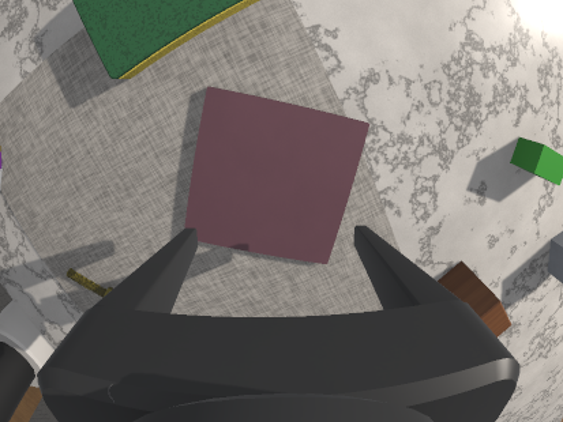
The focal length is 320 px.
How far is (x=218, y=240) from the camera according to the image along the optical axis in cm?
19.7

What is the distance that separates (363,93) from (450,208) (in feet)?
0.35

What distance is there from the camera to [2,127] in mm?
165

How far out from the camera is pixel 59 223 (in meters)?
0.20

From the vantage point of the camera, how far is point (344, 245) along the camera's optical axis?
8.28 inches

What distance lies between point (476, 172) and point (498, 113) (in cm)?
4.5

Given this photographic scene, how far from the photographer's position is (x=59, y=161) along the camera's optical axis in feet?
0.58

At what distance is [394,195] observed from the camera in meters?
0.20

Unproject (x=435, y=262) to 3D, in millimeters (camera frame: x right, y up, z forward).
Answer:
(117, -42, 225)

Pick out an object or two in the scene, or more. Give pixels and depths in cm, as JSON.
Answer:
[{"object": "block", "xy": [539, 161], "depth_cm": 16.8}, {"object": "bolt", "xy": [87, 283], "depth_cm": 20.7}, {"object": "tile", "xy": [271, 176], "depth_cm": 18.2}]

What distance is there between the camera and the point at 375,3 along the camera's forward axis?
0.15 metres

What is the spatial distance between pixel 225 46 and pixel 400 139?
119 millimetres

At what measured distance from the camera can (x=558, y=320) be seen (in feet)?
0.93

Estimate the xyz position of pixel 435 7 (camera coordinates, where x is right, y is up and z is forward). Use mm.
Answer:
(97, 123, 154)
